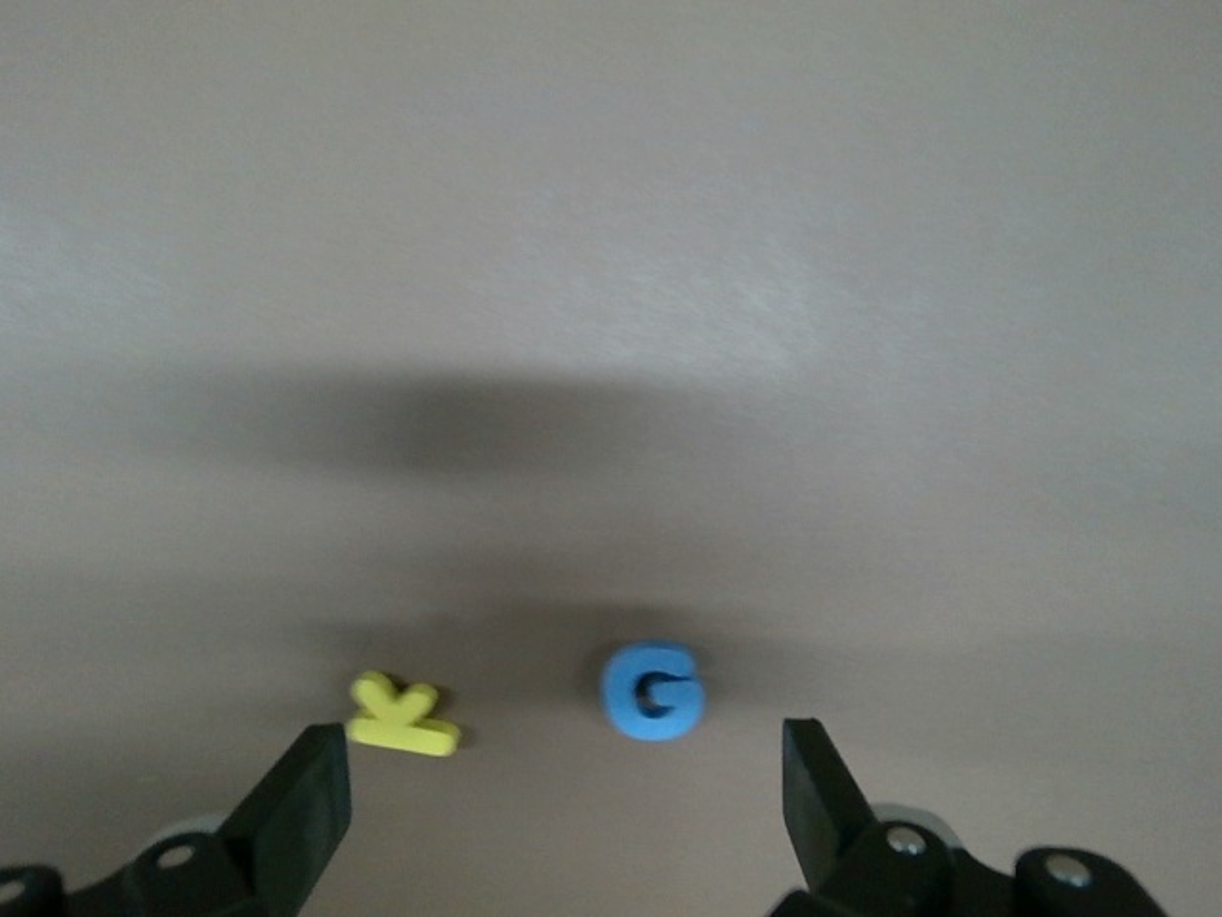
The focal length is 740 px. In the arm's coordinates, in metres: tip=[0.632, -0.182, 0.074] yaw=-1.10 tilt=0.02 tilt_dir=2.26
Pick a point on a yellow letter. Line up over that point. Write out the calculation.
Yellow letter: pixel (400, 715)
Spot straight below the gripper: (583, 615)
Error right in the image ≈ -0.061 m
Error up in the image ≈ -0.031 m
Image right, in the arm's axes = (cos(yaw), sin(yaw)) = (cos(-1.10), sin(-1.10)) = (0.454, -0.891)
Image up, in the arm's axes = (-sin(yaw), cos(yaw)) = (0.891, 0.454)
Move = error right × image right + error up × image up = -0.061 × (0.454, -0.891) + (-0.031) × (0.891, 0.454) = (-0.055, 0.040) m
Goal = tip + move = (0.632, -0.182) + (-0.055, 0.040) = (0.577, -0.142) m
Length of the move = √((-0.055)² + 0.040²) = 0.068 m
Lined up to begin with (within 0.02 m)? 0.068 ≥ 0.02, so no
